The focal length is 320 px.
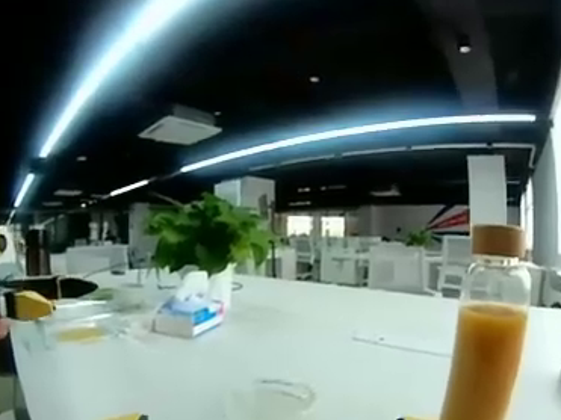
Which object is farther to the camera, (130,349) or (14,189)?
(14,189)

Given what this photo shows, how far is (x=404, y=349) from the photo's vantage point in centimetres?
51.7

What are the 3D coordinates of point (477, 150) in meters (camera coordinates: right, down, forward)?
(3.164, -1.103, 4.483)

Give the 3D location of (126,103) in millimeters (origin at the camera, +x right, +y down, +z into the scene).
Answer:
(-1923, -1428, 3599)

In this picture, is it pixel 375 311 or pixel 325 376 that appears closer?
pixel 325 376

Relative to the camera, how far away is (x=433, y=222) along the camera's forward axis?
15.705 feet

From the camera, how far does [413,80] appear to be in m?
3.21

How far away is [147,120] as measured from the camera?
412.0cm

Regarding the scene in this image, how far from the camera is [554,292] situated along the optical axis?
178.0cm

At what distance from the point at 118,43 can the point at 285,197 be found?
3804 millimetres

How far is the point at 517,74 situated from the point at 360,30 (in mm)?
1841

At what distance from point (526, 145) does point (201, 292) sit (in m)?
5.34

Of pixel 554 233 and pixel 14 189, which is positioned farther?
pixel 14 189

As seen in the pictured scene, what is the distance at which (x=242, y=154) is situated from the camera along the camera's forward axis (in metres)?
5.25

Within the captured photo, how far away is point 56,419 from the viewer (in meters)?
0.24

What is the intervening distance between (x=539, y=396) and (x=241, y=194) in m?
5.39

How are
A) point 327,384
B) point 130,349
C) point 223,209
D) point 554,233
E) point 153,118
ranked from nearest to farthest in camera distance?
1. point 327,384
2. point 130,349
3. point 223,209
4. point 554,233
5. point 153,118

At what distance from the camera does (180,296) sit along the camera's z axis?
24.73 inches

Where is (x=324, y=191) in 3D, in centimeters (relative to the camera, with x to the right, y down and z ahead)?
(74.0, -32.9, 541.8)

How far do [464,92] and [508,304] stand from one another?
3.92 meters

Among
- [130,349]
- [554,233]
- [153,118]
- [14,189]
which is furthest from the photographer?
[14,189]

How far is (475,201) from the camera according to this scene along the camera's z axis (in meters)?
4.37

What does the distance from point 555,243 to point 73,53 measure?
5.78 meters
